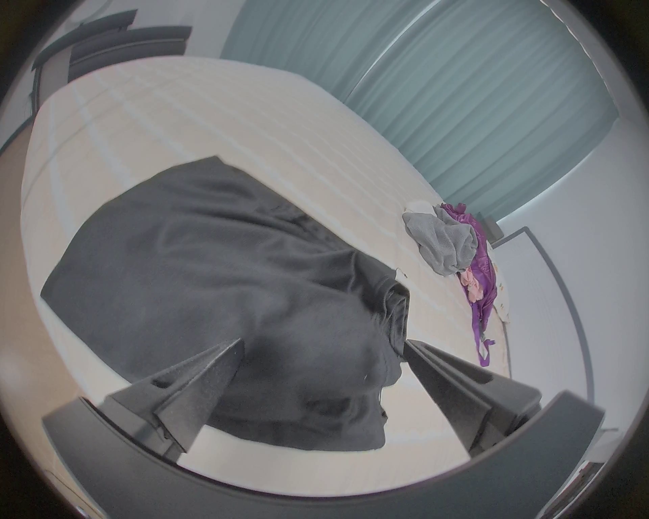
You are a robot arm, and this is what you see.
- Camera-to-spot at pixel x=223, y=119 range? Roughly is fine.
- approximately 22 cm
- Camera-to-spot at pixel x=186, y=190 range? Roughly is fine.
- approximately 13 cm
- Camera-to-spot at pixel x=373, y=207 range? Roughly is fine.
- approximately 34 cm
- Camera-to-spot at pixel x=212, y=137 range? Roughly is fine.
- approximately 19 cm
- Camera-to-spot at pixel x=283, y=261 range? Roughly is fine.
- approximately 16 cm
- Camera-to-spot at pixel x=377, y=102 range? Roughly is fine.
- approximately 104 cm
- Distance of the spot at pixel x=339, y=254 from the lens? Roughly is fine.
- approximately 19 cm
- Determine the distance from the spot at pixel x=223, y=119 to the spot at pixel x=283, y=261. Roughly is fine.
- approximately 29 cm
